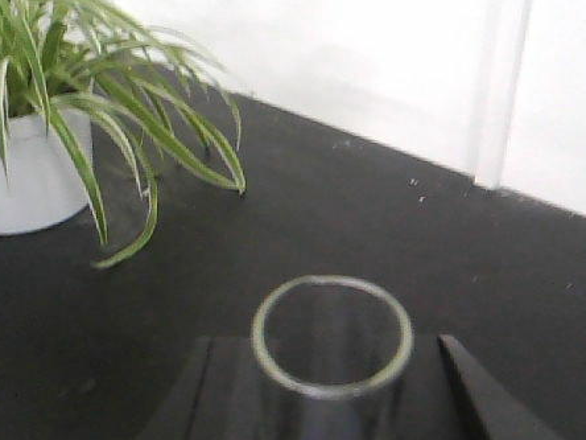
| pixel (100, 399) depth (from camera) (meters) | 0.504 |
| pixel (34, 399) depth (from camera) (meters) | 0.507 |
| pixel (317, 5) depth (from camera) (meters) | 0.841 |
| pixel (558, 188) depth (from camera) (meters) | 0.710 |
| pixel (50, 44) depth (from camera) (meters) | 0.606 |
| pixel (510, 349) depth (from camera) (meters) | 0.536 |
